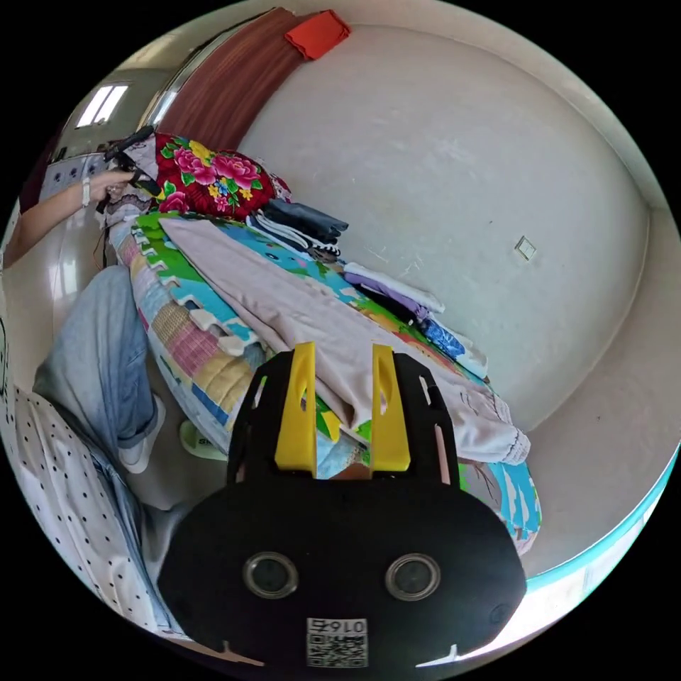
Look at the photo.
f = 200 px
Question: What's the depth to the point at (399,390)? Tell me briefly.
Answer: It's about 8.4cm away.

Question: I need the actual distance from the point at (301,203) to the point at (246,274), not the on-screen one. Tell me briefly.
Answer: Around 96.7cm.

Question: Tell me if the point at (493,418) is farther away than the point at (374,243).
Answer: No.

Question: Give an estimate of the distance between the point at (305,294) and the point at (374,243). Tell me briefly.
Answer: That's roughly 76.7cm.

